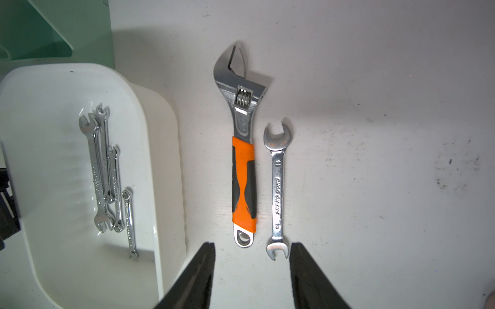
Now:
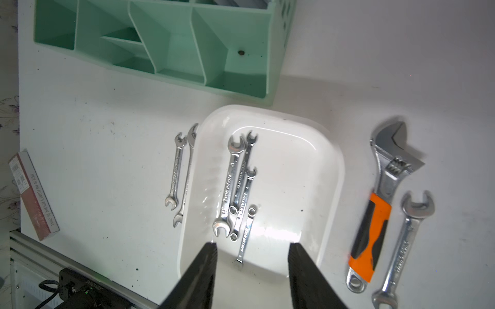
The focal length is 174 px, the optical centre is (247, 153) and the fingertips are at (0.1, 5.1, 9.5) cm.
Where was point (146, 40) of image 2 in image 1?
out of view
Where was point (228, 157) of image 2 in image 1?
[85, 141]
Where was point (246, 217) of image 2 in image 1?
[123, 202]
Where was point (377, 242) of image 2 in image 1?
[248, 187]
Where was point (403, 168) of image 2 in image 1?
[249, 99]
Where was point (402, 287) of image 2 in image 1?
[289, 227]
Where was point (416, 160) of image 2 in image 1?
[257, 86]
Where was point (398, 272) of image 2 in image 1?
[280, 212]
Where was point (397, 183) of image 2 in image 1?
[250, 118]
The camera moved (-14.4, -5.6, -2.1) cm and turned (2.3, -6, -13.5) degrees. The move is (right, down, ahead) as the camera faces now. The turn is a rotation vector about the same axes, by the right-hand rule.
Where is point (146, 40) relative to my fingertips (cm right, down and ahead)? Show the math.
Match in image 1: out of view, so can't triangulate
Depth ≈ 22.6 cm
Right of the camera ≈ -13.2 cm
Down from the camera ≈ -13.9 cm
From the fingertips = (right, down, depth) − fingertips = (-13.2, -13.9, 22.6) − (0.1, 5.1, 9.5) = (-13.3, -19.0, 13.1) cm
Would the fingertips close on that exact spot? no
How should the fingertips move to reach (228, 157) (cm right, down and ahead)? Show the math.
Match in image 1: (85, 141)
Lens distortion: small
Without the rotation = (85, 141) rotated by (-2.3, 6, 13.5) degrees = (122, 117)
Parallax in x = 122 − 228 = -106 px
Pixels from centre = 122 − 247 = -125 px
Depth = (focal length × move right − pixels from centre × move ahead) / parallax = (174 × (-14.4) − (-125) × (-2.1)) / (-106) = (-2505.6 − 262.5) / (-106) = -2768.1 / (-106) = 26.1 cm
Right of the camera = (x − centre x) × depth / focal length = (228 − 247) × 26.1 / 174 = -2.9 cm
Down from the camera = (y − centre y) × depth / focal length = (157 − 153) × 26.1 / 174 = 0.6 cm
From the fingertips = (right, down, depth) − fingertips = (-2.9, 0.6, 26.1) − (0.1, 5.1, 9.5) = (-3.0, -4.5, 16.6) cm
Would the fingertips close on that exact spot? no
